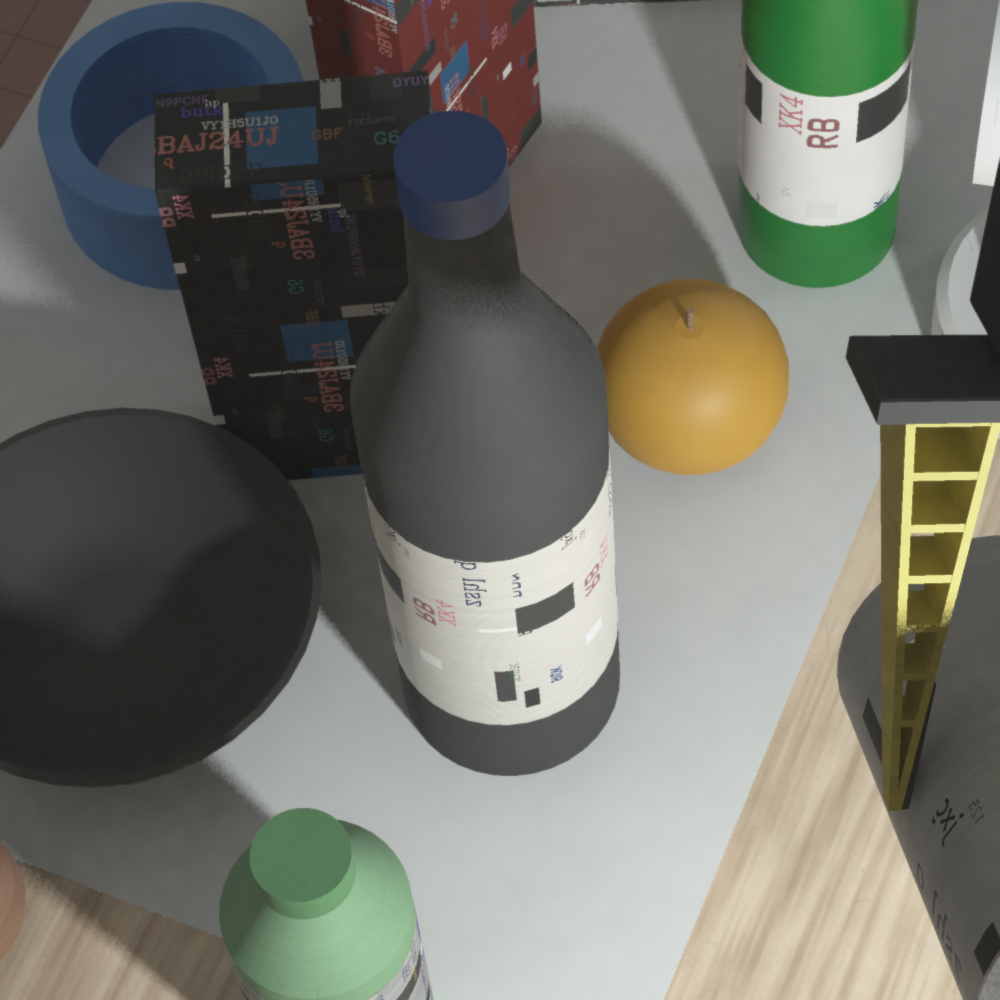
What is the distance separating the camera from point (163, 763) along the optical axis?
3.323 ft

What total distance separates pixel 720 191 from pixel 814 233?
6.6 centimetres

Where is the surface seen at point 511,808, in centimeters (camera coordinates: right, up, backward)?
(0.4, -10.5, -102.2)

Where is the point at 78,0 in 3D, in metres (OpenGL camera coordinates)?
(-0.282, 0.334, -2.008)

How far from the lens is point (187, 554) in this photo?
42.29 inches

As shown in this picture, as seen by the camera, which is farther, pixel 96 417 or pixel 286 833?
pixel 96 417

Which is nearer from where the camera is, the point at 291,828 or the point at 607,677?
the point at 291,828

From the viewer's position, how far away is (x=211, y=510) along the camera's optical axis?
1069 mm

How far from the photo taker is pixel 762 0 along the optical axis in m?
1.007

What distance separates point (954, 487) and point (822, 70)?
1.405 ft

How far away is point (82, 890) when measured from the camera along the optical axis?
1.017 meters

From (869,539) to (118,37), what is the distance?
34.3 centimetres

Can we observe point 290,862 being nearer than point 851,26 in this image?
Yes

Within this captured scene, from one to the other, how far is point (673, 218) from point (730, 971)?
30.4 centimetres

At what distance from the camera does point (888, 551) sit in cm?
61.5

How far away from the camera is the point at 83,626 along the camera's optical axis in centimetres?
106.3

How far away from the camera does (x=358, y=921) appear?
0.891 meters
